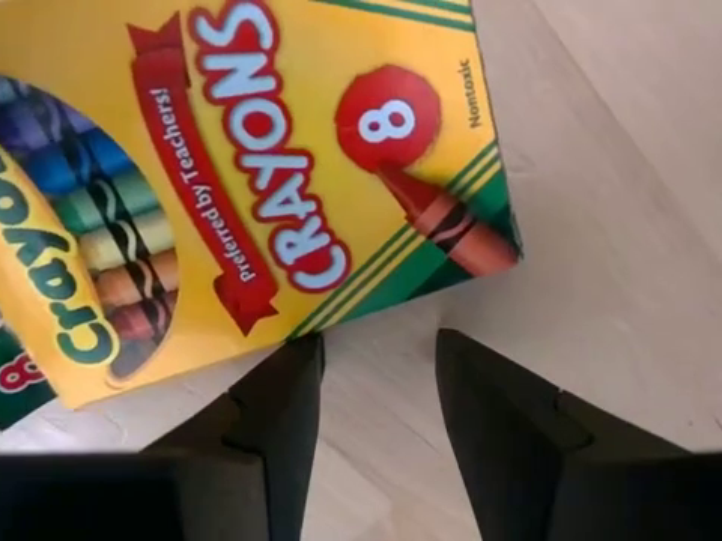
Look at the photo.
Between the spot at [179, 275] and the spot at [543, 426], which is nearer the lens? The spot at [543, 426]
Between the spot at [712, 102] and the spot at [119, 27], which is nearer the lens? The spot at [119, 27]
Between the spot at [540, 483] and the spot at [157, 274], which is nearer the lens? The spot at [540, 483]
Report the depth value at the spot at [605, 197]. Approximately 0.105 m
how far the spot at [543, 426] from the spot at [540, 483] Approximately 0.007 m
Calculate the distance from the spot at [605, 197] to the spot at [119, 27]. Approximately 0.097 m
